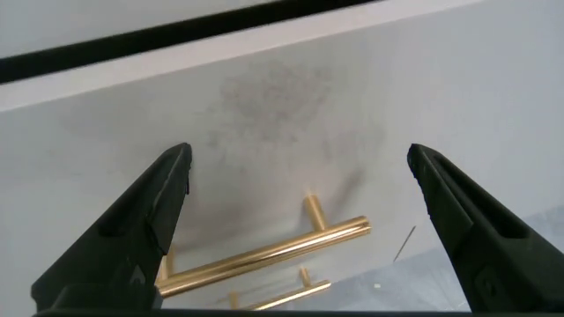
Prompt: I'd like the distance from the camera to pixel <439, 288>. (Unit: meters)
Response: around 0.555m

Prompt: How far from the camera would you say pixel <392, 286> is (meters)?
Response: around 0.568m

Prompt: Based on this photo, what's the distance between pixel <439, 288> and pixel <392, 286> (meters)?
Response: around 0.087m

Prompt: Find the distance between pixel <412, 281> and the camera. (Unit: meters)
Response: around 0.570m

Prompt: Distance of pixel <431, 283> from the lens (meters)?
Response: around 0.563m

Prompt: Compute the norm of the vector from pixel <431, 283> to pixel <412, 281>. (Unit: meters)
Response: around 0.034m

